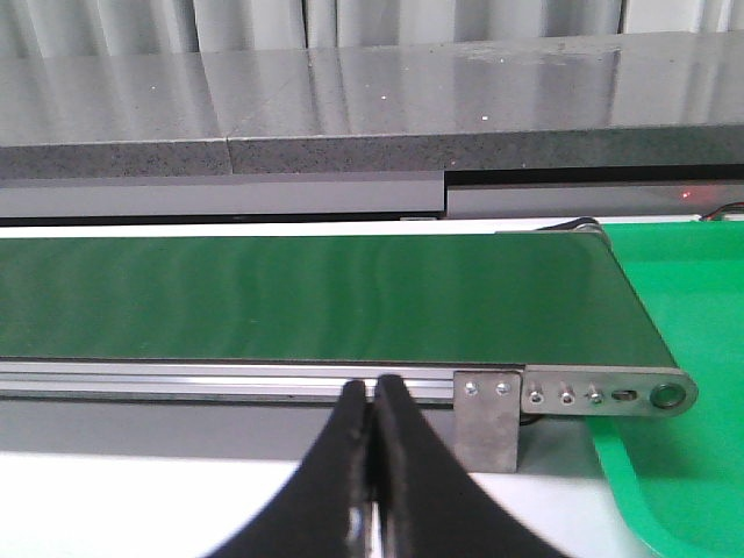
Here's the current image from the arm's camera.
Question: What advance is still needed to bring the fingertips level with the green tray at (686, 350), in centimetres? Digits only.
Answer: 24.2

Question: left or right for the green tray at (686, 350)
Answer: right

